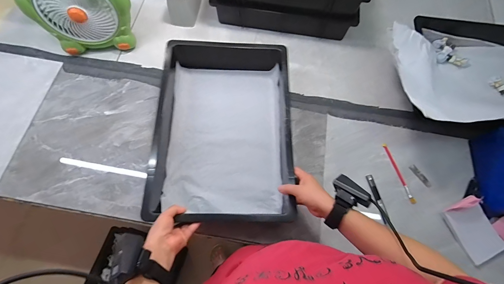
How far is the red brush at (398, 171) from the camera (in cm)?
68.6
